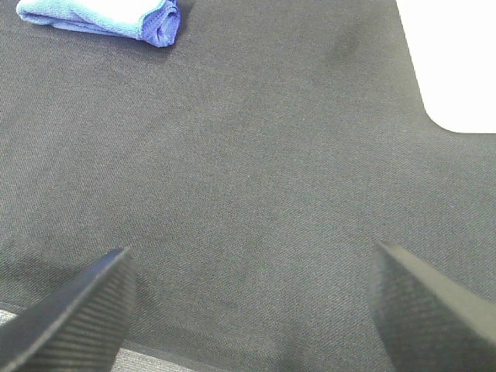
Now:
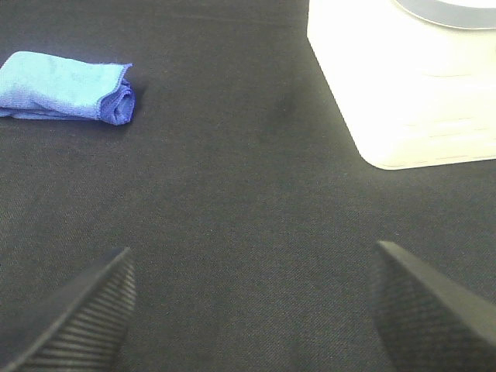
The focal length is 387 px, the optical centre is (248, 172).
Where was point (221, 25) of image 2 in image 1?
out of view
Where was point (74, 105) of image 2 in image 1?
[114, 21]
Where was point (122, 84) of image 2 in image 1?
[168, 0]
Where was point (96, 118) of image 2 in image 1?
[137, 37]
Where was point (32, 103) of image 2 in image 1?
[71, 13]
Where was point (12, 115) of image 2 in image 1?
[51, 24]
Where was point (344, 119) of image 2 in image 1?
[413, 66]
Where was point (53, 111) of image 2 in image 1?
[92, 25]
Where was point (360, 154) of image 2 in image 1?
[425, 110]
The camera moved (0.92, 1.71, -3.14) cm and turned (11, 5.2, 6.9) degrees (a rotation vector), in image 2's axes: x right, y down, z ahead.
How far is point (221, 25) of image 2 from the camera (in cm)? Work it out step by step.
Match in image 1: out of view, so can't triangulate
Depth ≈ 62.6 cm
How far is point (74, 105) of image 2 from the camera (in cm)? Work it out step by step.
Match in image 1: (114, 21)
Lens distortion: small
With the camera's turn undone = (114, 21) rotated by (-11, -5.2, -6.9) degrees = (68, 116)
Parallax in y = 116 - 105 = 11 px
Pixels from centre = 116 - 172 = -56 px
Depth = (focal length · move down - pixels from centre · move ahead) / parallax = (387 · 1.71 - (-56) · (-3.14)) / 11 = (661.77 - 175.84) / 11 = 485.93 / 11 = 44.2 cm
